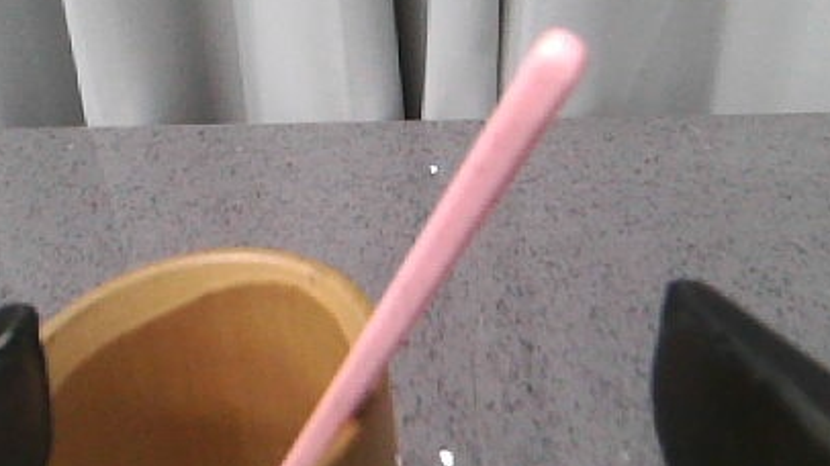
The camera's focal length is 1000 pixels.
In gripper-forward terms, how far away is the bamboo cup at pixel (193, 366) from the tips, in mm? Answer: Something like 103 mm.
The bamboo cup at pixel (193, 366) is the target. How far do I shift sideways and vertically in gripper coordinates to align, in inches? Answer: The gripper should go 1.5 in to the left and 2.9 in down.
